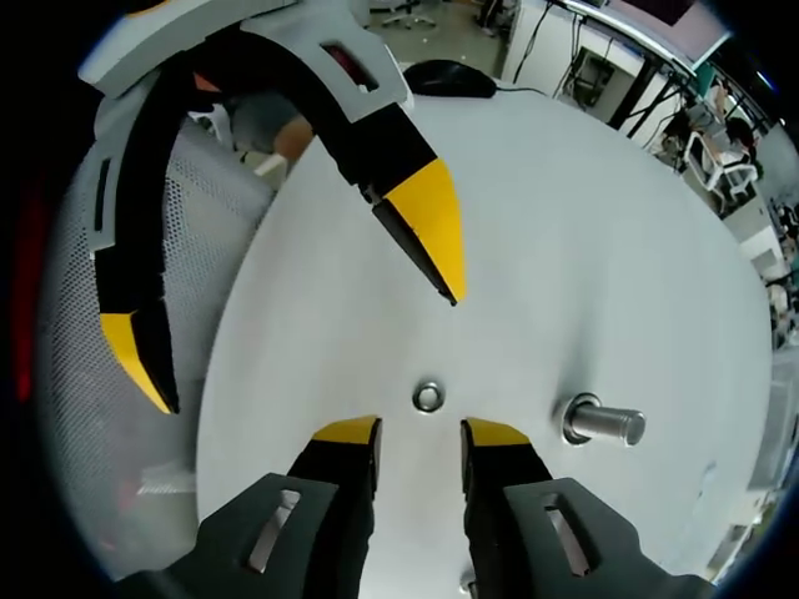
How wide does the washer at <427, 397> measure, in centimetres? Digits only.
1.9

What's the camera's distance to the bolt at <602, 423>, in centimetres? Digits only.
10.4

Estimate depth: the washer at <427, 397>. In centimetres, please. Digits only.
15.3

